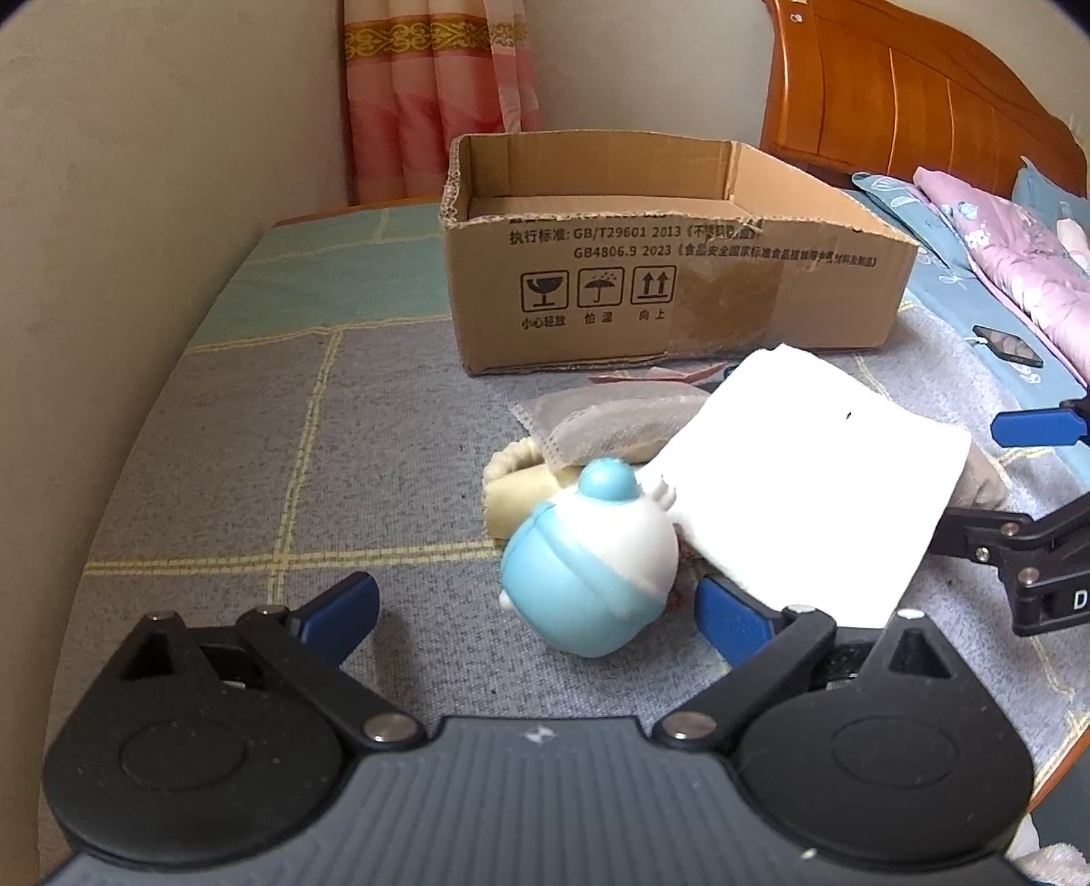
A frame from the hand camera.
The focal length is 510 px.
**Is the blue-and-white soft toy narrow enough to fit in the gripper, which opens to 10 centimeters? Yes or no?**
Yes

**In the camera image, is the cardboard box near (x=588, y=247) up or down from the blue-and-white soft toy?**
Up

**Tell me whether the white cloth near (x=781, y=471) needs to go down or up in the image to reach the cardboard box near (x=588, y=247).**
Up

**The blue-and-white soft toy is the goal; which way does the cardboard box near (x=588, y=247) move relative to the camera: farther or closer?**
Closer

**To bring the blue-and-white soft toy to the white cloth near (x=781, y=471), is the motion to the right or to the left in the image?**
Right

